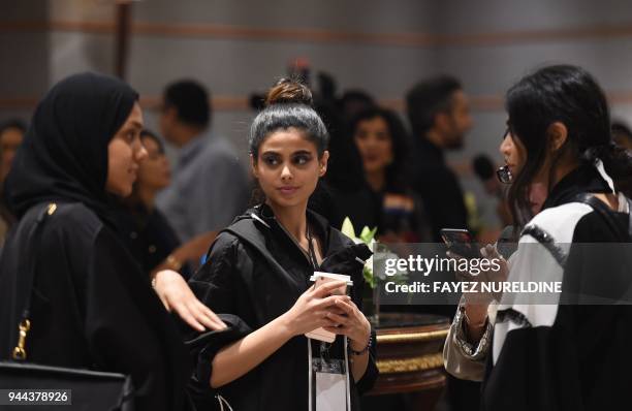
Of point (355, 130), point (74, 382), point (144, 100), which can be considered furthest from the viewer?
point (144, 100)

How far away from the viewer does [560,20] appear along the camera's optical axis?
47.3ft

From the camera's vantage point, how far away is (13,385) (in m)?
4.20

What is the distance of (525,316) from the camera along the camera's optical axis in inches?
174

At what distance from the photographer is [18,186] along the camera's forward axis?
469 cm

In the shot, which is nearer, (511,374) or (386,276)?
(511,374)

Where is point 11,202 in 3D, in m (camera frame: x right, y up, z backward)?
(-0.77, 0.01, -4.76)

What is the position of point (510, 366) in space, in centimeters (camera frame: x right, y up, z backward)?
(45, -37, -439)

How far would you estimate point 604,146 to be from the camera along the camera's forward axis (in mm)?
4752

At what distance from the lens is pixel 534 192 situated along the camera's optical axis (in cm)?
488

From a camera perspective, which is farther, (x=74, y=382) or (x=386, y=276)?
(x=386, y=276)

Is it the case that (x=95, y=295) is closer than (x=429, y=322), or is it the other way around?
(x=95, y=295)

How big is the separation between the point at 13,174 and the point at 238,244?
60cm

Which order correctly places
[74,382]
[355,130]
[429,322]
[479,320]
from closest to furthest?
[74,382], [479,320], [429,322], [355,130]

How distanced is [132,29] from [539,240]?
8645mm

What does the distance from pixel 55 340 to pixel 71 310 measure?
0.08 metres

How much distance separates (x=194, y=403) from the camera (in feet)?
15.9

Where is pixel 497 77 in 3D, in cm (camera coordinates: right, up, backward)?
(143, 101, -1490)

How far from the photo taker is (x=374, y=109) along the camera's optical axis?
32.2 ft

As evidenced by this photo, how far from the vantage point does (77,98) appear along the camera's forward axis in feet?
15.6

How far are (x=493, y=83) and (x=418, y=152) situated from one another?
520 cm

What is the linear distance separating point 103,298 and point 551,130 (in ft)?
4.00

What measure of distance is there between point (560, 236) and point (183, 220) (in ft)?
21.8
